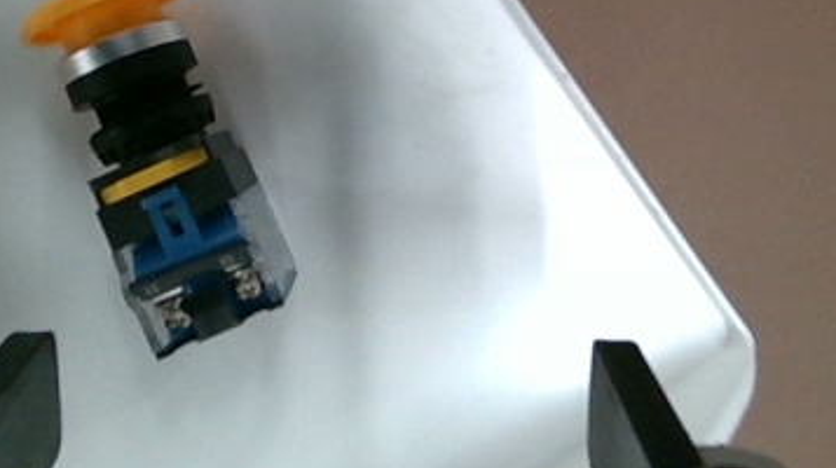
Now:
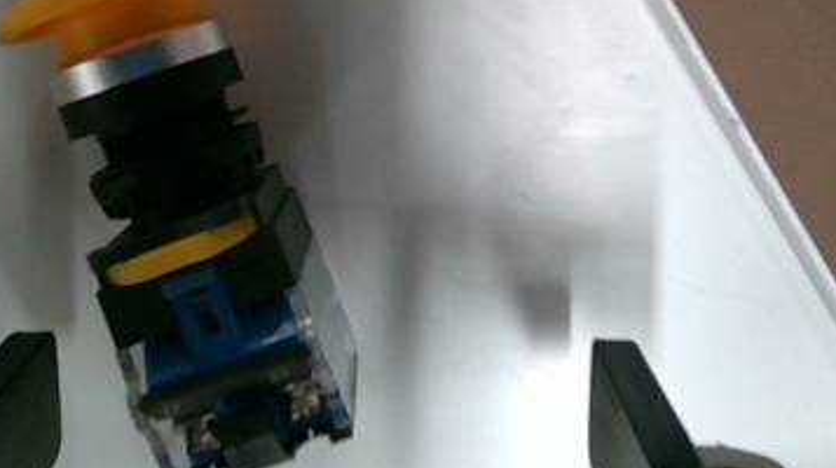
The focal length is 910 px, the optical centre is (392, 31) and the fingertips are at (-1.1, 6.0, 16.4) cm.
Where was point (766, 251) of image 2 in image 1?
[606, 175]
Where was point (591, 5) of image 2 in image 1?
[456, 0]
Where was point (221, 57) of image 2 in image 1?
[179, 44]
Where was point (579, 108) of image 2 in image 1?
[454, 76]
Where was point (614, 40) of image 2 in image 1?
[476, 25]
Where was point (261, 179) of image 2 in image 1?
[212, 130]
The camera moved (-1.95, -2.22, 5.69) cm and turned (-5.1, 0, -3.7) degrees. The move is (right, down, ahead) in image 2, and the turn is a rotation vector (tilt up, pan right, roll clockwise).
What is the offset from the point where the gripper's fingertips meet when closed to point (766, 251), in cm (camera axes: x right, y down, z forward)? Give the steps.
Same point in image 1: (606, 175)
Lens distortion: small
Without the rotation = (606, 175) rotated by (5.1, 0, 3.7) degrees = (597, 106)
Parallax in x = 597 - 766 = -169 px
Pixels from centre = 597 - 392 = 205 px
Depth = (focal length * move right - pixels from centre * move ahead) / parallax = (910 * (-1.95) - 205 * 5.69) / (-169) = (-1774.5 - 1166.45) / (-169) = -2940.95 / (-169) = 17.4 cm
Right of the camera = (x - centre x) * depth / focal length = (766 - 392) * 17.4 / 910 = 7.2 cm
Down from the camera = (y - centre y) * depth / focal length = (251 - 31) * 17.4 / 910 = 4.2 cm
From the fingertips = (right, down, depth) - fingertips = (7.2, 4.2, 17.4) - (-1.1, 6.0, 16.4) = (8.3, -1.8, 1.0) cm
Between the fingers? no
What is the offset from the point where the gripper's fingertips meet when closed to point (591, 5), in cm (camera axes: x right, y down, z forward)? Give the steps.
Same point in image 1: (456, 0)
Lens distortion: small
Without the rotation = (456, 0) rotated by (5.1, 0, 3.7) degrees = (461, -77)
Parallax in x = 461 - 591 = -130 px
Pixels from centre = 461 - 392 = 69 px
Depth = (focal length * move right - pixels from centre * move ahead) / parallax = (910 * (-1.95) - 69 * 5.69) / (-130) = (-1774.5 - 392.61) / (-130) = -2167.11 / (-130) = 16.7 cm
Right of the camera = (x - centre x) * depth / focal length = (591 - 392) * 16.7 / 910 = 3.7 cm
Down from the camera = (y - centre y) * depth / focal length = (5 - 31) * 16.7 / 910 = -0.5 cm
From the fingertips = (right, down, depth) - fingertips = (3.7, -0.5, 16.7) - (-1.1, 6.0, 16.4) = (4.8, -6.5, 0.3) cm
Between the fingers? no
